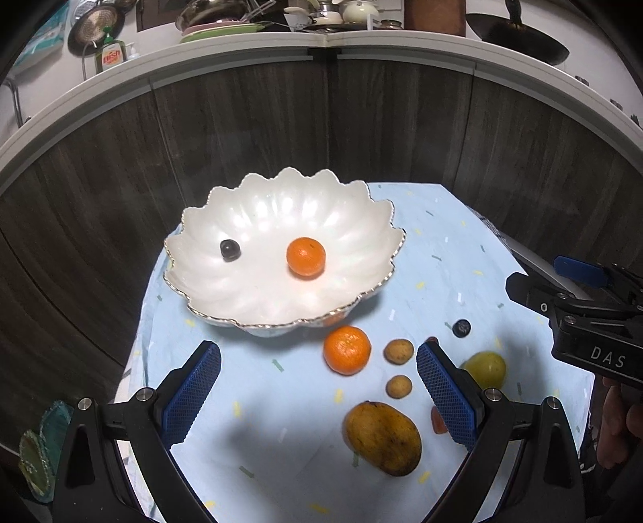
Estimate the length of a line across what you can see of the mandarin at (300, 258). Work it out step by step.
True size ≈ 4.5 cm
Edge pixels: (286, 258), (325, 258)
Size in pixels = 325 - 286 = 39 px
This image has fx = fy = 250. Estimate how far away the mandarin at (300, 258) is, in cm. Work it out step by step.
Depth = focal length * true size / size in pixels = 250 * 4.5 / 39 = 28.8 cm
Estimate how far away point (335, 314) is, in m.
0.191
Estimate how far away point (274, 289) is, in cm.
28.8
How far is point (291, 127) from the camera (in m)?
0.543
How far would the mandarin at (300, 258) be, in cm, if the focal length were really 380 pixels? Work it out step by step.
Depth = focal length * true size / size in pixels = 380 * 4.5 / 39 = 43.8 cm
